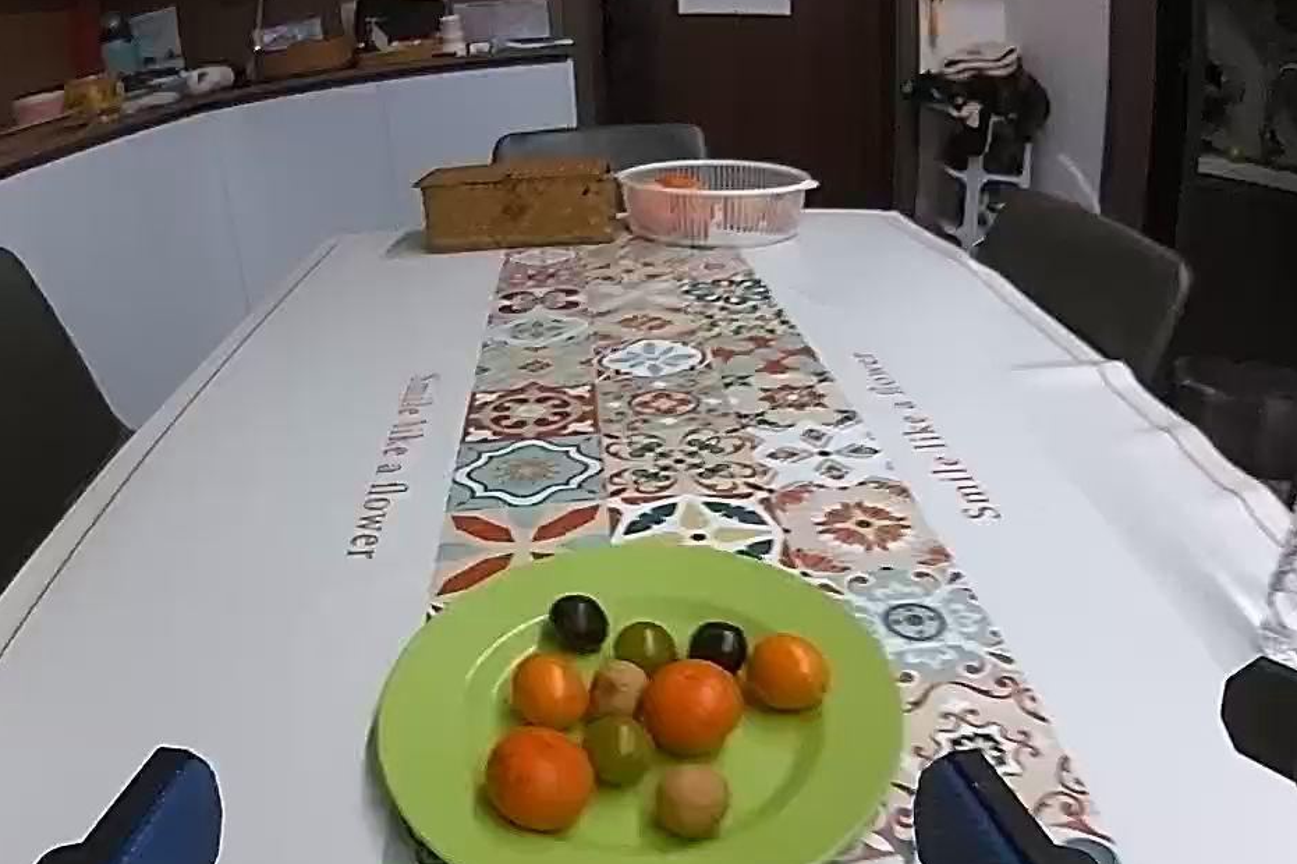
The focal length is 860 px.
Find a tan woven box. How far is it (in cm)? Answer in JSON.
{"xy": [525, 198], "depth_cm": 104.1}
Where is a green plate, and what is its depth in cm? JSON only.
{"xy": [804, 776], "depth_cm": 31.3}
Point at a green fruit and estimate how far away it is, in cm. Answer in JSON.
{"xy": [649, 645], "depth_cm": 36.6}
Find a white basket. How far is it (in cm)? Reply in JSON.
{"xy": [681, 198], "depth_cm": 101.6}
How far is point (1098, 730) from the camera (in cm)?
32.3
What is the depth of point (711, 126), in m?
2.265
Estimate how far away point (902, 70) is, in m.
2.027
